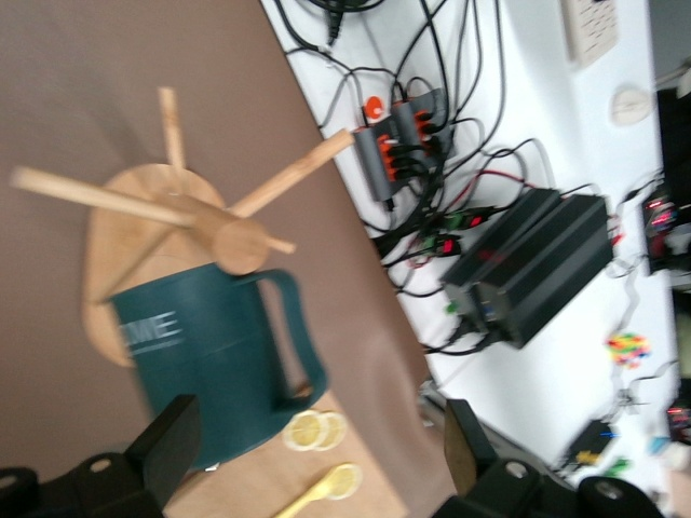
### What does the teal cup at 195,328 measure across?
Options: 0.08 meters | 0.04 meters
0.08 meters

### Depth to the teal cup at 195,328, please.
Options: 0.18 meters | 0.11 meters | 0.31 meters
0.18 meters

